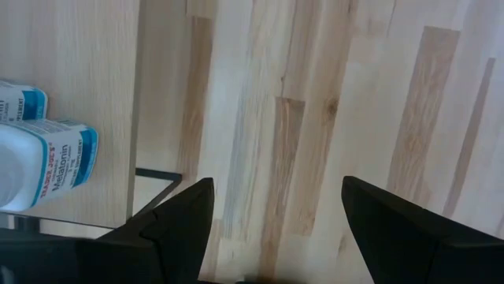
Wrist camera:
Current distance from fingertips to the white bottle at x=48, y=148 (centimeters)? Round it. Format: JSON
Answer:
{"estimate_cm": 14}
